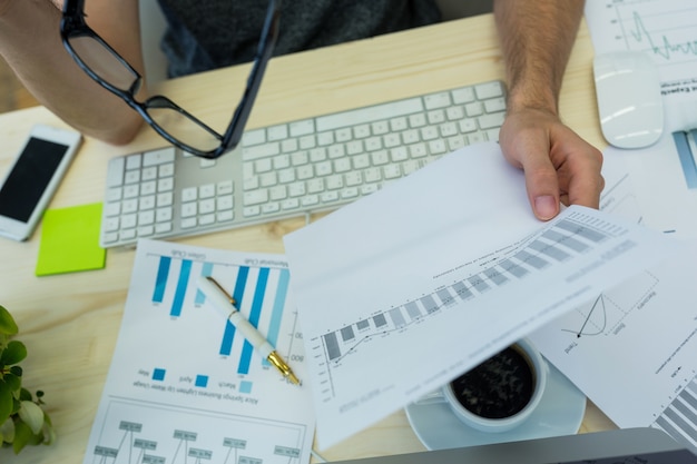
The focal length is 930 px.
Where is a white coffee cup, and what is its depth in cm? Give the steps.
Pixel: (498, 396)
Endpoints: (418, 403), (547, 366)
Size in the image = √((547 - 418)² + (403 - 366)²) = 134 px
Physical size ≈ 11.5 cm
Depth = focal length · physical size / size in the image = 930 · 11.5 / 134 = 79.8 cm
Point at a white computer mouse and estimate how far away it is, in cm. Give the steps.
Pixel: (628, 99)
Endpoints: (619, 51), (638, 147)
Size in the image = √((638 - 619)² + (147 - 51)²) = 98 px
Physical size ≈ 9.7 cm
Depth = focal length · physical size / size in the image = 930 · 9.7 / 98 = 92.1 cm
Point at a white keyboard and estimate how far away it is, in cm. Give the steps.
Pixel: (294, 165)
Endpoints: (104, 215), (504, 108)
Size in the image = √((504 - 104)² + (215 - 108)²) = 414 px
Physical size ≈ 42.9 cm
Depth = focal length · physical size / size in the image = 930 · 42.9 / 414 = 96.4 cm
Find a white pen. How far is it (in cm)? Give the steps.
Pixel: (243, 325)
Endpoints: (199, 277), (298, 384)
Size in the image = √((298 - 199)² + (384 - 277)²) = 146 px
Physical size ≈ 14.1 cm
Depth = focal length · physical size / size in the image = 930 · 14.1 / 146 = 89.8 cm
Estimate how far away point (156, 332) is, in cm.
91.4
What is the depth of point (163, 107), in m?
0.90
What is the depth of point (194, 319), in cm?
91.4
